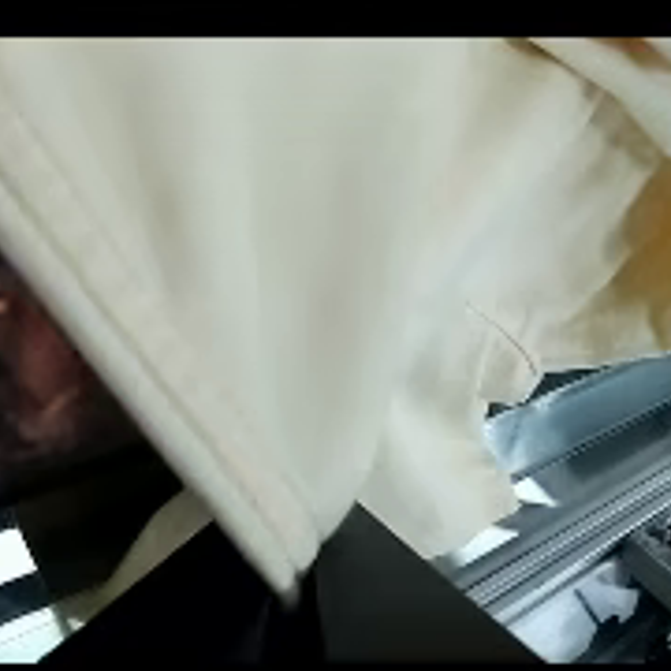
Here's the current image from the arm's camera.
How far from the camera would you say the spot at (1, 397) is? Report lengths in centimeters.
20.2
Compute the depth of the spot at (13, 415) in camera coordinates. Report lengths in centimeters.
20.6
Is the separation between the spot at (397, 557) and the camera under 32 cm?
yes
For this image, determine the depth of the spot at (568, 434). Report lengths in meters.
0.413
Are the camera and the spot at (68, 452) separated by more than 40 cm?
no
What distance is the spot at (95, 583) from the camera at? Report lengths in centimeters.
23.5
